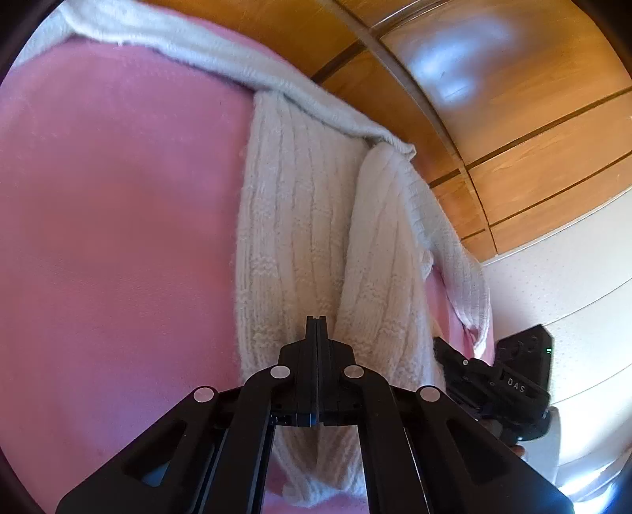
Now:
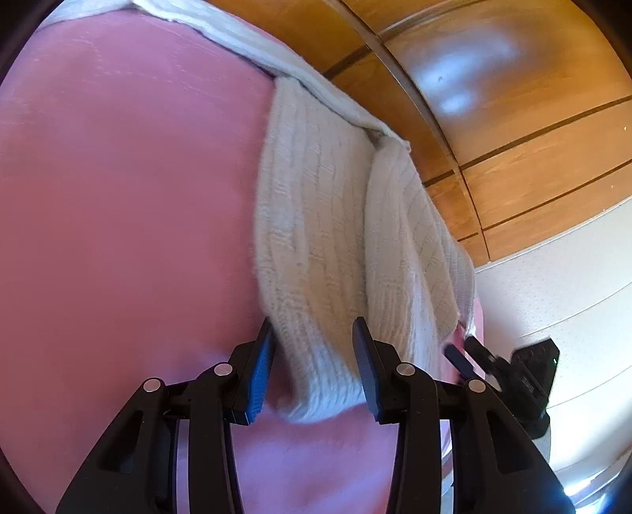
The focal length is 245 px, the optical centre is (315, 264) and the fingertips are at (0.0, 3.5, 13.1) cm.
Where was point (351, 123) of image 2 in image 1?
[348, 136]
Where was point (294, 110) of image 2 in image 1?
[278, 133]
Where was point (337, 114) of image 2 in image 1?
[331, 128]
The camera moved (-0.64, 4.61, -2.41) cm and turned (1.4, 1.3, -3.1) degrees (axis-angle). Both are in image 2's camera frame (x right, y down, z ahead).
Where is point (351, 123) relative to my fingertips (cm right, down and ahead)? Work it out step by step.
Same point in image 1: (348, 136)
Lens distortion: too large to triangulate
Depth by eye ≈ 26.7 cm
Right of the camera ≈ 4.5 cm
Down from the camera ≈ -17.5 cm
From the fingertips = (right, down, depth) - fingertips = (4.5, -17.5, 26.7) - (0.0, 3.5, 13.1) = (4.5, -21.0, 13.6) cm
Between the fingers? no
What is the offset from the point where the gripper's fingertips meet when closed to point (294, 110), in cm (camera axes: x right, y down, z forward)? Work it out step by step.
Same point in image 1: (278, 133)
Lens distortion: too large to triangulate
Depth by eye ≈ 19.1 cm
Right of the camera ≈ -1.9 cm
Down from the camera ≈ -14.0 cm
From the fingertips = (right, down, depth) - fingertips = (-1.9, -14.0, 19.1) - (0.0, 3.5, 13.1) = (-1.9, -17.5, 6.0) cm
Between the fingers? no
